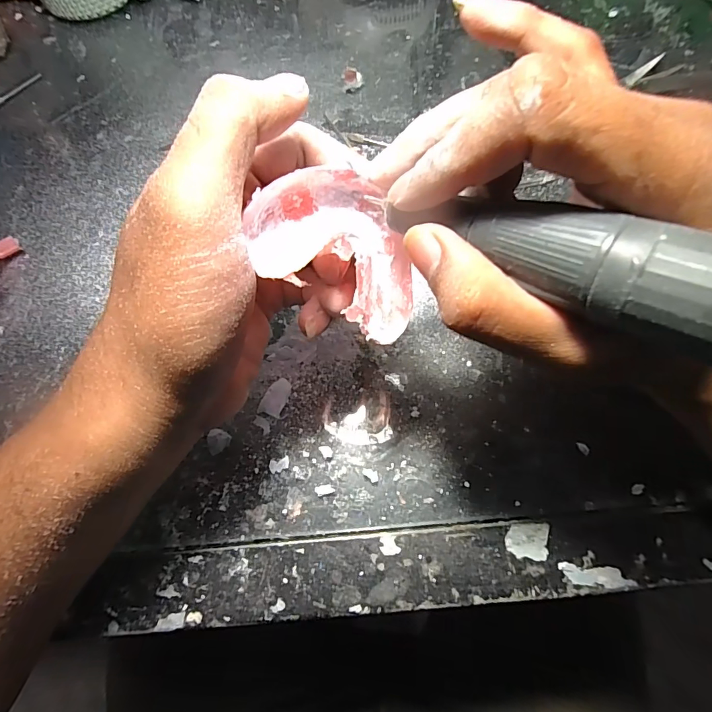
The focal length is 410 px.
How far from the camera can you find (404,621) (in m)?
0.394

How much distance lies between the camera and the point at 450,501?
210 mm

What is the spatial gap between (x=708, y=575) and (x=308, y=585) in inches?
7.18

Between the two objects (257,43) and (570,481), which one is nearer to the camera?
(570,481)

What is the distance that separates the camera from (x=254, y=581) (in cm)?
20.1

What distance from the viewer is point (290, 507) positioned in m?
0.210

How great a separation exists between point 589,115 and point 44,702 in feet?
4.060

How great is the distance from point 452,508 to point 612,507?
7.7cm

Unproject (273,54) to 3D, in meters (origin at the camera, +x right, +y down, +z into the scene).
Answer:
(-0.071, -0.259, 0.340)

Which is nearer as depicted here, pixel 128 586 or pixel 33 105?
pixel 128 586

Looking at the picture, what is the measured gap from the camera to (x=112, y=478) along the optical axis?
129mm

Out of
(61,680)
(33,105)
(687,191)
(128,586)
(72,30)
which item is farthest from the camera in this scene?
(61,680)

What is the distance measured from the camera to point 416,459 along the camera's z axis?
8.56 inches

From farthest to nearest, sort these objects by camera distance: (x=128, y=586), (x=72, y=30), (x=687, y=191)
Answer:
(x=72, y=30) > (x=128, y=586) > (x=687, y=191)

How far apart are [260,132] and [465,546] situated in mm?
196

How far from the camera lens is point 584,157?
0.093m

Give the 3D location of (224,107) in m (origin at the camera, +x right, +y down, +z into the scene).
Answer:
(-0.036, -0.068, 0.110)

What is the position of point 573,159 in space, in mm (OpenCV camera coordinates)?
(50, -45, 94)

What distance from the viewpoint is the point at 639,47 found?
0.329m

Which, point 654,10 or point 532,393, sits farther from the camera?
point 654,10

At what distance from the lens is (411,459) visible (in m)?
0.218

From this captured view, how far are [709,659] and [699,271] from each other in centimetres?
117.7

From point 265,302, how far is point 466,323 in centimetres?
10.0
